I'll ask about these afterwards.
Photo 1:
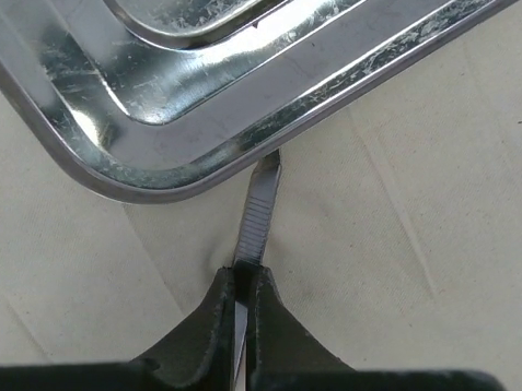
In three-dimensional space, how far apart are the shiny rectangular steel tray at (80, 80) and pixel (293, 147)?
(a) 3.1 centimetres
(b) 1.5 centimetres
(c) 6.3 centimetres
(c)
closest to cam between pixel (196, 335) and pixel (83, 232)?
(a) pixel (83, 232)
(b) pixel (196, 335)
(b)
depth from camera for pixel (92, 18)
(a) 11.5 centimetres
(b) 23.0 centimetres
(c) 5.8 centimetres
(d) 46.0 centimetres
(a)
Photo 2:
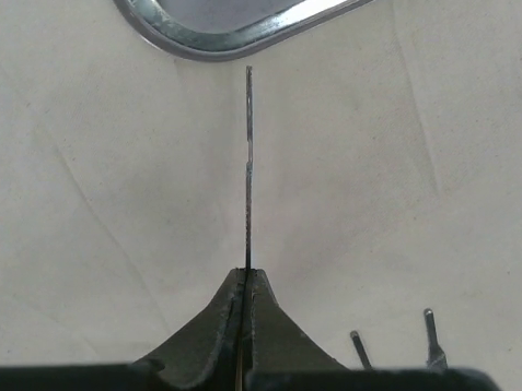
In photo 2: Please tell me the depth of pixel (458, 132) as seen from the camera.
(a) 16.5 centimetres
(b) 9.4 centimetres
(a)
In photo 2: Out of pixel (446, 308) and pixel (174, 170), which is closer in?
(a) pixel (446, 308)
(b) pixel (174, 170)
(b)
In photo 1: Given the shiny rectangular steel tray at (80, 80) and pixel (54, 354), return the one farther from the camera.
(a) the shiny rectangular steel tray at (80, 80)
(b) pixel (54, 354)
(b)
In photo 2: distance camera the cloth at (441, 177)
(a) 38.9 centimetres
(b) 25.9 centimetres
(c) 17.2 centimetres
(c)
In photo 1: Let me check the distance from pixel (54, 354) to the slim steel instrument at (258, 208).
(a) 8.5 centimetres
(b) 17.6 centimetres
(a)
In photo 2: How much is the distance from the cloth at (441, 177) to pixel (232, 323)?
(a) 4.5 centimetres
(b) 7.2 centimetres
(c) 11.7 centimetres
(c)
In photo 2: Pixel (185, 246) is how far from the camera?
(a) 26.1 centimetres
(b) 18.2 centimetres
(b)
